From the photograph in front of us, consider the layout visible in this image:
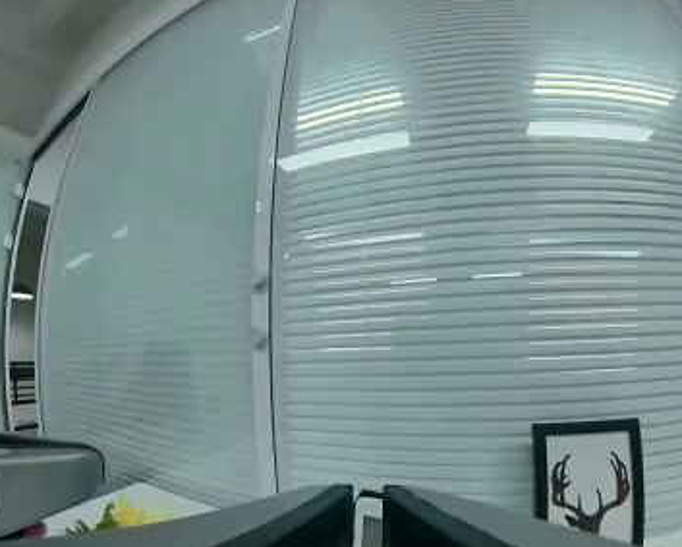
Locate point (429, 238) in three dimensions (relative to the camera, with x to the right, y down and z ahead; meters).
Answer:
(0.137, -0.057, 0.452)

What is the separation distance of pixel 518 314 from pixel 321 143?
46.0 centimetres

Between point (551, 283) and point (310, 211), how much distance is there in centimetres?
41.2

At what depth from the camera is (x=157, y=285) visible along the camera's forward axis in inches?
24.75

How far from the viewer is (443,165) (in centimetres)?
47.6

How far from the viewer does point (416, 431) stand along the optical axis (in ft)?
1.257

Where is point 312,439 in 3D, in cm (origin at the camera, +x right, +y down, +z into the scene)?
(-5.2, 27.4, 43.3)

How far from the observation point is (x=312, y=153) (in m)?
0.566

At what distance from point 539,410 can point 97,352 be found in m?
1.044

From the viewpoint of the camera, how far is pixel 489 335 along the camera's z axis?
0.386m

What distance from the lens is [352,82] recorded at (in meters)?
0.586

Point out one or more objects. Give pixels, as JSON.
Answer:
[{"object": "remote", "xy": [373, 542]}]

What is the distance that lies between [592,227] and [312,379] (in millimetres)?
515

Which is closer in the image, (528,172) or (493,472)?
(493,472)

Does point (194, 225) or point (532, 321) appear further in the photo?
point (194, 225)

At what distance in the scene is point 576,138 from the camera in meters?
0.414

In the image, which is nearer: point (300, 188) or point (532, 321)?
point (532, 321)

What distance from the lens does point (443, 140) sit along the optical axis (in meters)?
0.488
